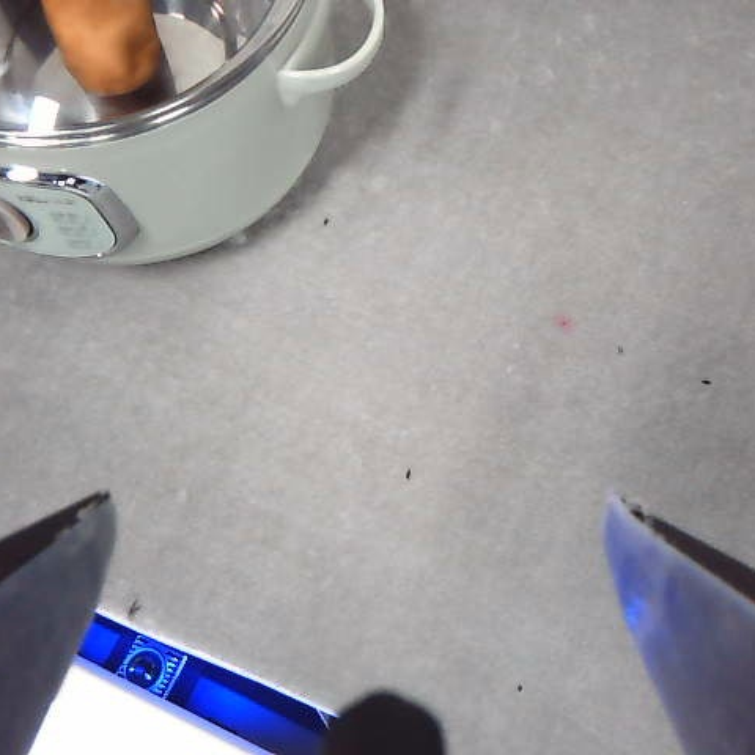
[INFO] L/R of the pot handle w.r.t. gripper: Left
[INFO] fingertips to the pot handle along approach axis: 24.7 centimetres
